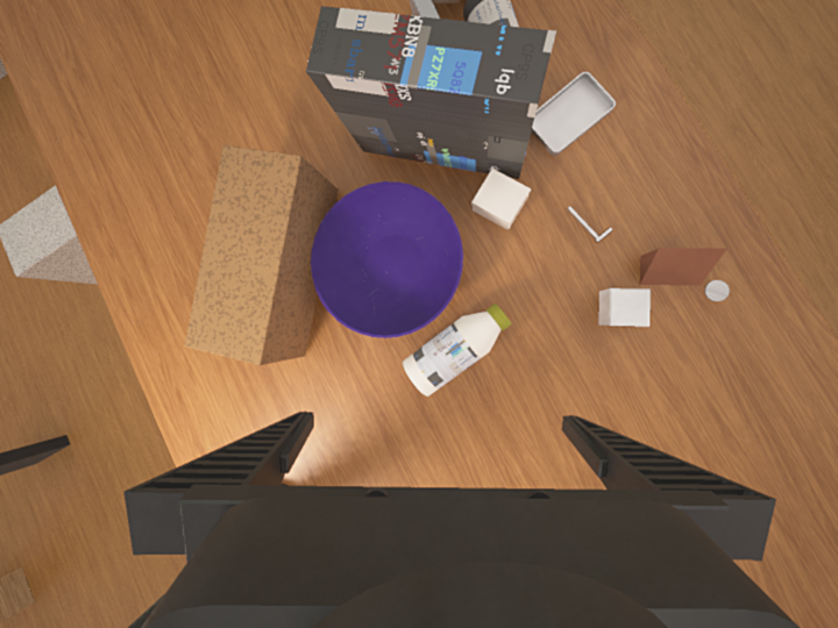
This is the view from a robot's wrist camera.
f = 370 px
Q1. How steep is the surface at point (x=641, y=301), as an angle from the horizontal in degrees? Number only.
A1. 0

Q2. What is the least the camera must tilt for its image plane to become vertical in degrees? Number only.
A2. 80

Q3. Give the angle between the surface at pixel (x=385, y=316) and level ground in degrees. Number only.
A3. 45

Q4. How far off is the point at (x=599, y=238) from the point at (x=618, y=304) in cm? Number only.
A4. 8

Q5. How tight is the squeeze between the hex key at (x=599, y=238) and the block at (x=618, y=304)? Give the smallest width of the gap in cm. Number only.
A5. 5

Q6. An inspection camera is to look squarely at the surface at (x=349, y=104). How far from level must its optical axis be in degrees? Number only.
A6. 0

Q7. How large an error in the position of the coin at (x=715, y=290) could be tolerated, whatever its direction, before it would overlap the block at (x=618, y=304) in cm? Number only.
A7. 7

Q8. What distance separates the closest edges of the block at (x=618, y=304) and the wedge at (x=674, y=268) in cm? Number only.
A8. 1

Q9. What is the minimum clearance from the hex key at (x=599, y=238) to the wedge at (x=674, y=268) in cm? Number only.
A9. 4

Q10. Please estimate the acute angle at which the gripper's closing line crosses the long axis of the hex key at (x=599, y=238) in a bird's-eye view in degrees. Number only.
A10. 49

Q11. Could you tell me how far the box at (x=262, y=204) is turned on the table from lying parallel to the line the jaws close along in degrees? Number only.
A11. 79

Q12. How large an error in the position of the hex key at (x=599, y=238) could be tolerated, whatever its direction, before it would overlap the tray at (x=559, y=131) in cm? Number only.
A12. 6

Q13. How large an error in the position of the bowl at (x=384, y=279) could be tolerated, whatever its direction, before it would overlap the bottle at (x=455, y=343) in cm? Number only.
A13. 2

